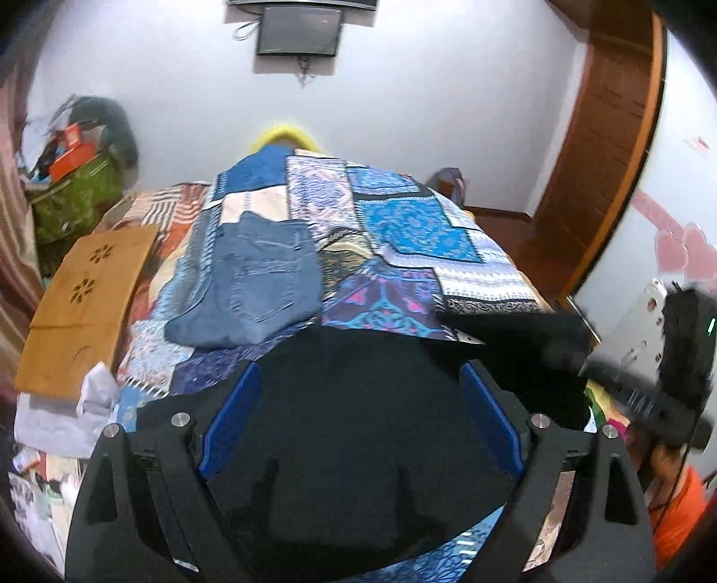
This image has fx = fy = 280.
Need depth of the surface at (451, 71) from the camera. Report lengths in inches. 46.7
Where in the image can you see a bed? (403, 224)
